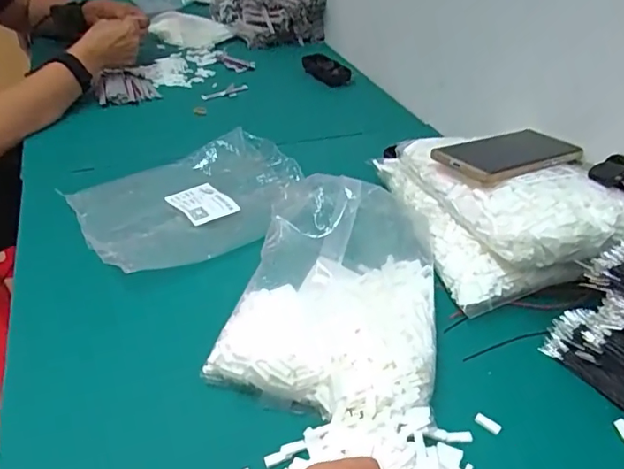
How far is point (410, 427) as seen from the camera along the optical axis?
38.1 cm

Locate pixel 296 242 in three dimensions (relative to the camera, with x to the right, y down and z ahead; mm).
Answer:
(-14, 7, 467)

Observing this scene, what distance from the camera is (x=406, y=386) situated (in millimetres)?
392

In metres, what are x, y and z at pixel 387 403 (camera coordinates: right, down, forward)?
(0.057, 0.127, 0.385)

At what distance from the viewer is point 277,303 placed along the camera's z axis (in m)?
0.463

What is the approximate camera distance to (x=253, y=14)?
1.181 meters

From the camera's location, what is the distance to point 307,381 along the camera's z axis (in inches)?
15.23

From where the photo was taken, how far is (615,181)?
513 millimetres

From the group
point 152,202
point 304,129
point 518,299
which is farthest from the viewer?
point 304,129

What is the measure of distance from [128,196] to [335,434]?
1.232 ft

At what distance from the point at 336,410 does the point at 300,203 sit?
0.191 meters

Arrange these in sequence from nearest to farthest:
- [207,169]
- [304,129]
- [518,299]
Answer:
[518,299] < [207,169] < [304,129]

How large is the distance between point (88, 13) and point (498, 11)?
124.0 centimetres

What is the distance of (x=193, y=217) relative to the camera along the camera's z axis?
1.883 ft

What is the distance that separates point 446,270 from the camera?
51.7 cm

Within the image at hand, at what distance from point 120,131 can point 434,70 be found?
122.5 centimetres

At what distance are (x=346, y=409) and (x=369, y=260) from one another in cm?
17.9

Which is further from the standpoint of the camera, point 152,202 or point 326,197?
point 152,202

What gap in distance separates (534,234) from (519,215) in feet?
0.076

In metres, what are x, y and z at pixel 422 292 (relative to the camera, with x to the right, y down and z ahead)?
(0.104, 0.054, 0.478)

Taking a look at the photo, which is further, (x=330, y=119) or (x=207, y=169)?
(x=330, y=119)

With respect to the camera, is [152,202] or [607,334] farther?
[152,202]

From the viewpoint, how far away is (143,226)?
54.9cm
